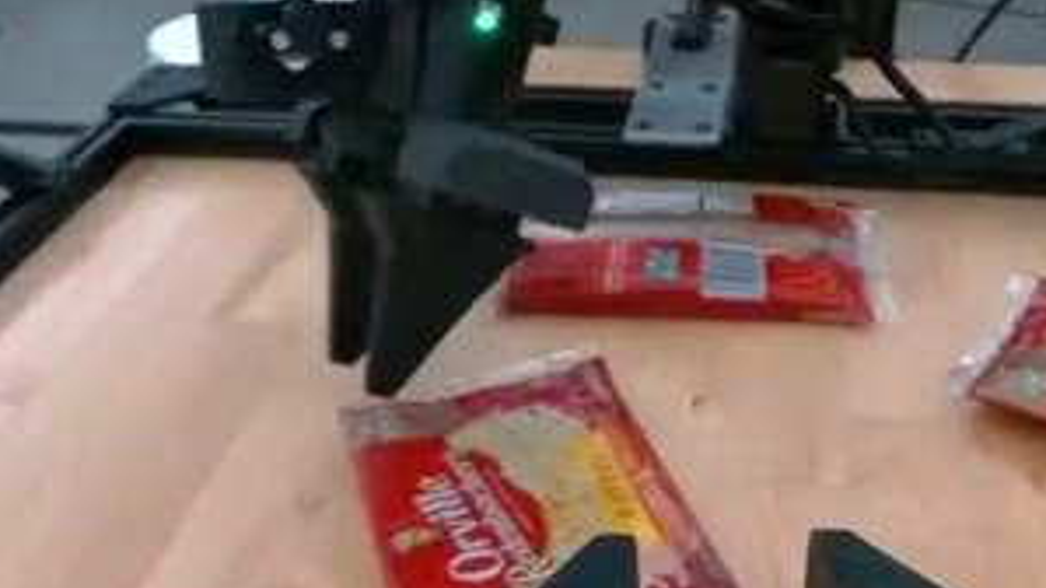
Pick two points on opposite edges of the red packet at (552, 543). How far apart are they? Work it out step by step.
Real size ≈ 10.1 cm
Edges: (390, 587), (687, 508)
Size in pixels = sqrt((687 - 390)^2 + (587 - 508)^2) = 307 px
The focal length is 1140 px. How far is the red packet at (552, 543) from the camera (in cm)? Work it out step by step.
Depth = focal length * real size / size in pixels = 1140 * 10.1 / 307 = 37.5 cm
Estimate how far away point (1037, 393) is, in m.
0.428
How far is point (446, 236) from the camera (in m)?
0.381
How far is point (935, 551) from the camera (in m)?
0.382
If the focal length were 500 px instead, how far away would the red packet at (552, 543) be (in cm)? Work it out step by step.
Depth = focal length * real size / size in pixels = 500 * 10.1 / 307 = 16.4 cm
